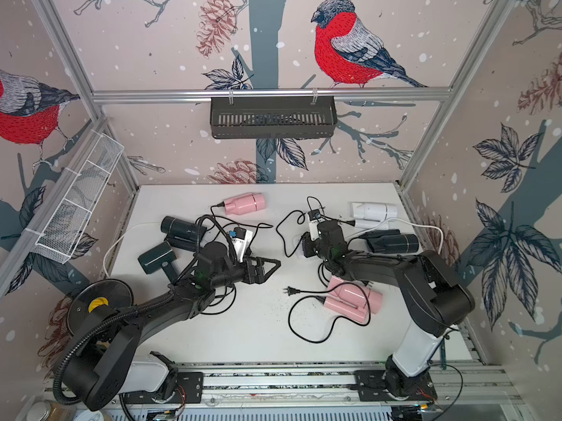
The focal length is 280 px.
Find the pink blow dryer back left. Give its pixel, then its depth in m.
(242, 204), 1.088 m
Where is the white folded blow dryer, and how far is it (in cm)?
(367, 215), 106.4 cm
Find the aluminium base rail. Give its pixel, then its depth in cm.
(261, 383), 76.1 cm
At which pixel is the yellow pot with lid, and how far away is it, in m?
(95, 302), 0.755 m
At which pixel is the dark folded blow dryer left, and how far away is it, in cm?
(185, 235), 101.2 cm
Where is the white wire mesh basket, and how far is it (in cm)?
(102, 155), 105.1 cm
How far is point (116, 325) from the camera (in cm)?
47.1
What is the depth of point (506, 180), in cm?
72.1
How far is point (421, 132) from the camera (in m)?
1.07
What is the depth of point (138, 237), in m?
1.06
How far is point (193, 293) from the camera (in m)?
0.63
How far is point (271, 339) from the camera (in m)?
0.84
